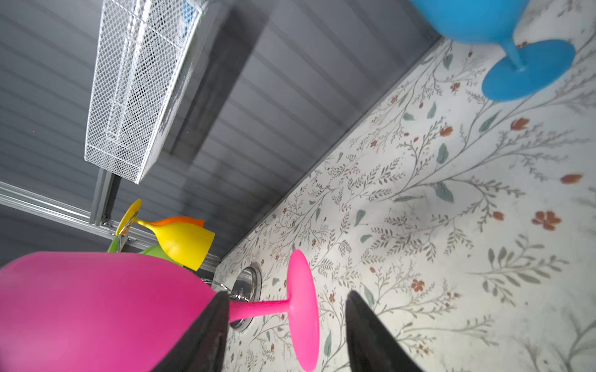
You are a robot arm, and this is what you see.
Give the depth of the spot at pixel <484, 217> relative to the camera. Use cm. -> 23.4 centimetres
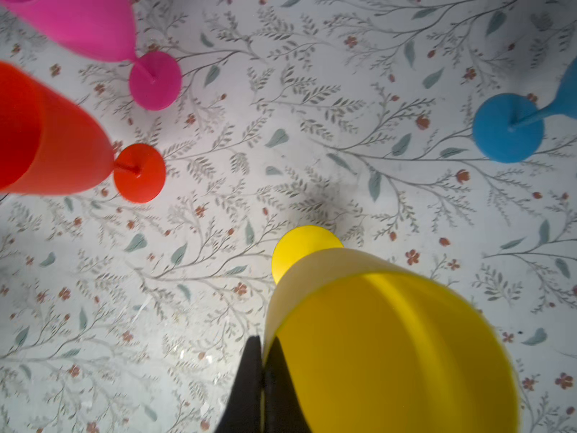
Give the depth of the spot at pixel <454, 131> relative to the camera. Use cm. -> 30.6 centimetres
